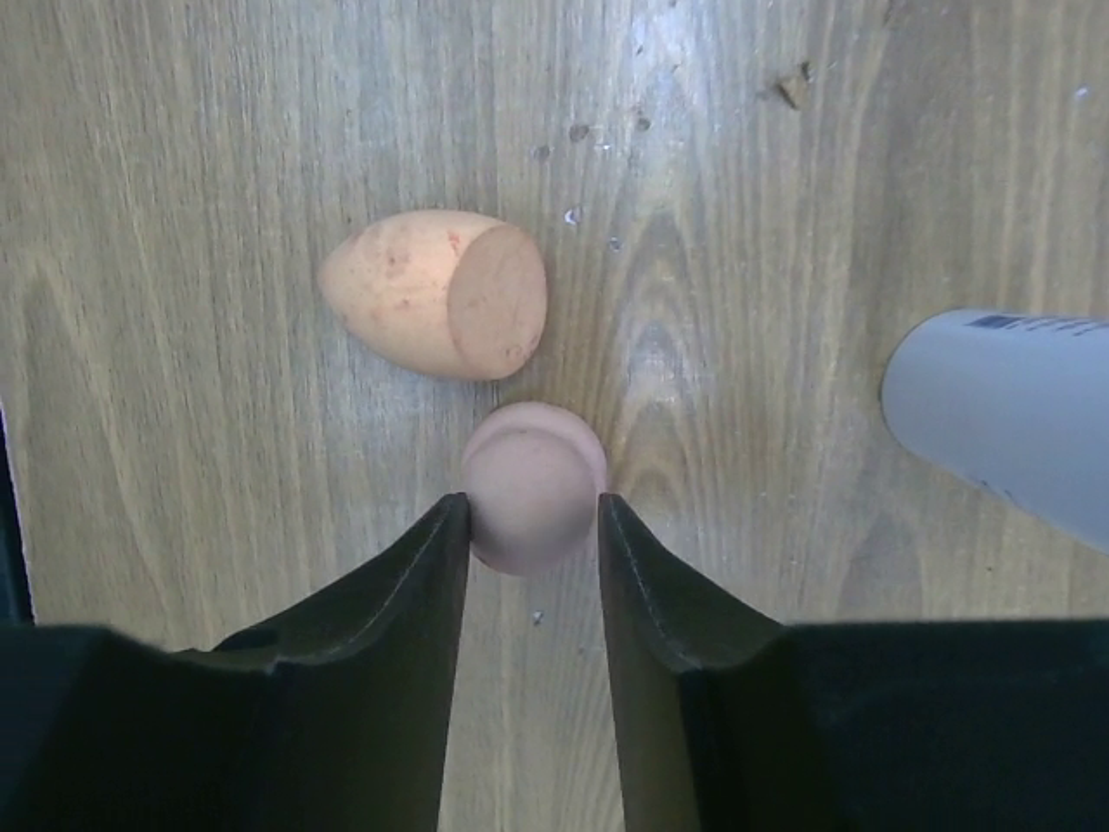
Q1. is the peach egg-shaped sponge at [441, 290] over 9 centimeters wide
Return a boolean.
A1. false

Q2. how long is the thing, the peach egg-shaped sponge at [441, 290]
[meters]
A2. 0.055 meters

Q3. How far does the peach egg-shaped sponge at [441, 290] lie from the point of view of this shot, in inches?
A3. 5.7 inches

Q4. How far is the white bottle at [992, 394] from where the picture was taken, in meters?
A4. 0.142 meters

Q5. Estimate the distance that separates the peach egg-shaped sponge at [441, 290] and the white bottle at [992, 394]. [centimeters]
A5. 11.9 centimeters

